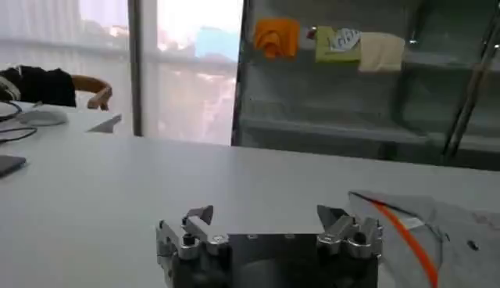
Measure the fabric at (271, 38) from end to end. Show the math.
Actual span ≈ 17.9 cm
Edge pixels: (254, 38), (297, 38)
Span in the image = 297 − 254 = 43 px
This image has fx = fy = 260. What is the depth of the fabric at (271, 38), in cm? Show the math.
Depth = focal length × actual span / span in the image = 260 × 17.9 / 43 = 108.2 cm
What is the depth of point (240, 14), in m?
1.556
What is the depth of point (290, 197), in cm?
44.7
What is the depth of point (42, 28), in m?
1.666
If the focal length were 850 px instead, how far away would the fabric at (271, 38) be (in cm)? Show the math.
Depth = focal length × actual span / span in the image = 850 × 17.9 / 43 = 353.8 cm
